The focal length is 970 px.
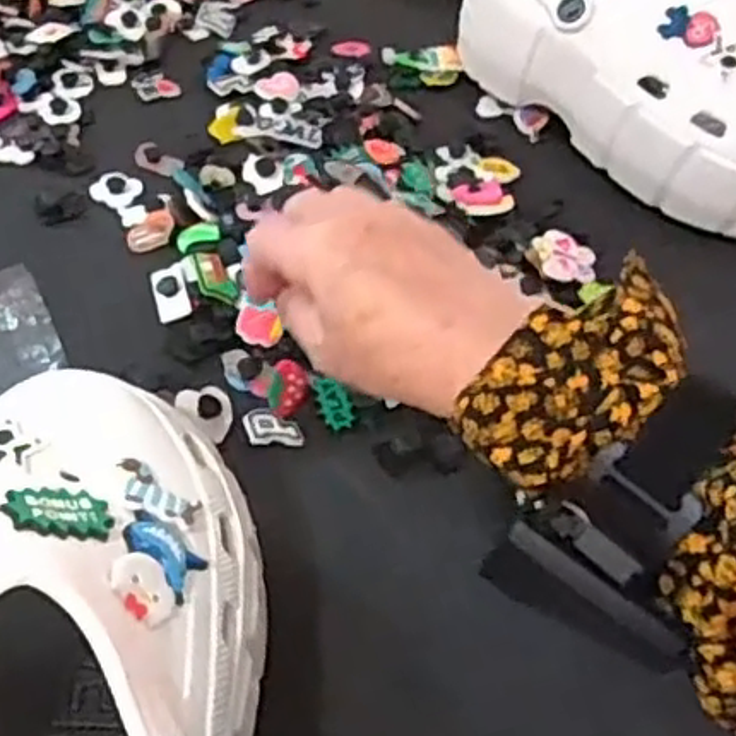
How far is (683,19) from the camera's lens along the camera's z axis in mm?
550

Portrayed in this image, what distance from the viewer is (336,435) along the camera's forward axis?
440 millimetres

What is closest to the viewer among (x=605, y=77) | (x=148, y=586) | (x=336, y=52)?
(x=148, y=586)

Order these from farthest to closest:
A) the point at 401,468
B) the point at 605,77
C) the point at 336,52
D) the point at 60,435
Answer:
1. the point at 336,52
2. the point at 605,77
3. the point at 401,468
4. the point at 60,435

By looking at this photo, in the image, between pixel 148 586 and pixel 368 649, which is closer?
pixel 148 586

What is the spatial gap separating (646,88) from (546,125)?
7.9 cm

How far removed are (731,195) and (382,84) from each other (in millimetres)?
215

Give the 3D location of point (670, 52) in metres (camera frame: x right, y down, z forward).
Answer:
(0.163, -0.173, 0.550)

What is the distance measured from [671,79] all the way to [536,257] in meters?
0.129

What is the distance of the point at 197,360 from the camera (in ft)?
1.482

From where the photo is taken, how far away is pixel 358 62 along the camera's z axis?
638mm

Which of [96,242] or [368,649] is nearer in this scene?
[368,649]

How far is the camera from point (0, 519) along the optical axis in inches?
10.97

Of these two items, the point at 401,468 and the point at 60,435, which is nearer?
the point at 60,435

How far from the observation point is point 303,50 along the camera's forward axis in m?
0.646

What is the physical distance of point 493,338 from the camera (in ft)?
1.132

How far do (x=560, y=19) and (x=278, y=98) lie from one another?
0.171 meters

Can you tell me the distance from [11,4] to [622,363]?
0.485 meters

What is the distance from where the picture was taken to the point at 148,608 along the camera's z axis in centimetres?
28.4

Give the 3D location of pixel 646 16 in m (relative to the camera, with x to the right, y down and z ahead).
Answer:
(0.152, -0.196, 0.556)

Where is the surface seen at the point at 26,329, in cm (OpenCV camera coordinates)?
(-15.9, -1.8, 43.6)

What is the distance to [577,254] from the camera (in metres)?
0.522
